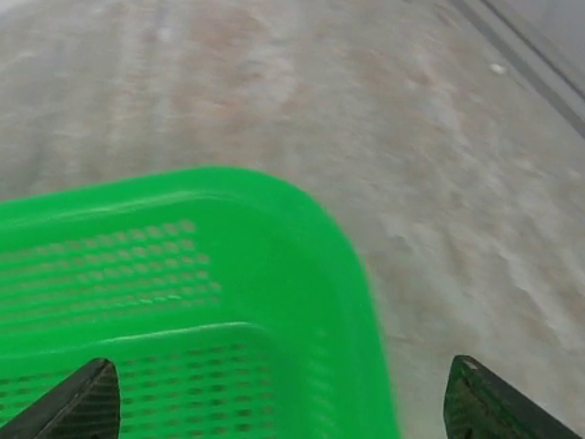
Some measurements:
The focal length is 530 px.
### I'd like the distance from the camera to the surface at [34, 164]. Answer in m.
0.352 m.

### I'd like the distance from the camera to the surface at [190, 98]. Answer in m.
0.363 m.

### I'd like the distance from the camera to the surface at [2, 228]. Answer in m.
0.213 m.

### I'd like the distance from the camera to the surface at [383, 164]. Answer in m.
0.319 m.

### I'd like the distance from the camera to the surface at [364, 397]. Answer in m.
0.169 m.

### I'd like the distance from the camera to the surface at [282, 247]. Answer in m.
0.210 m.

